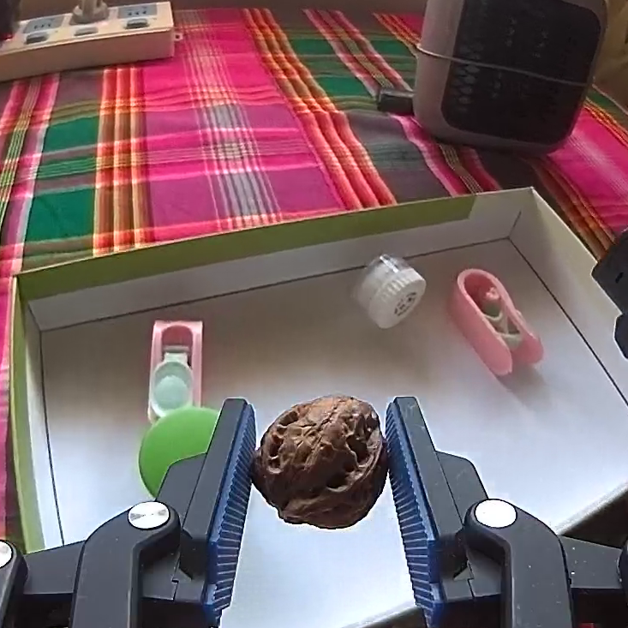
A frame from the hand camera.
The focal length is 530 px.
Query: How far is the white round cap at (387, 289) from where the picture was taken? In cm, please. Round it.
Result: About 20 cm from the camera.
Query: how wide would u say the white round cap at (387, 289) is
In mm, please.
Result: Just about 26 mm.
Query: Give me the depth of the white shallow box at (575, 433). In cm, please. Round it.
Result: That's 20 cm.
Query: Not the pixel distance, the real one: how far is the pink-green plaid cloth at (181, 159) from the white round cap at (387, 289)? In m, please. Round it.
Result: The distance is about 0.15 m.
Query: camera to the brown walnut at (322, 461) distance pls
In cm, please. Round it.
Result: About 10 cm from the camera.
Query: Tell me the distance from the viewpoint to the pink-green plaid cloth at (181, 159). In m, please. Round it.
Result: Somewhere near 0.28 m.
